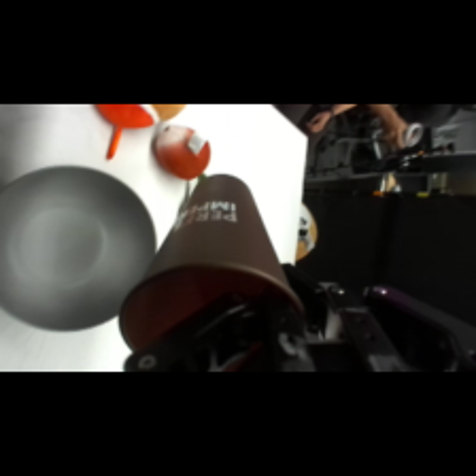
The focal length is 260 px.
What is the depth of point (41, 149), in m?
0.291
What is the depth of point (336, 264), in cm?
125.4
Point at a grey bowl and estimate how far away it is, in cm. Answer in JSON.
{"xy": [75, 241], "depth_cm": 31.8}
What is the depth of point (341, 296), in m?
0.112
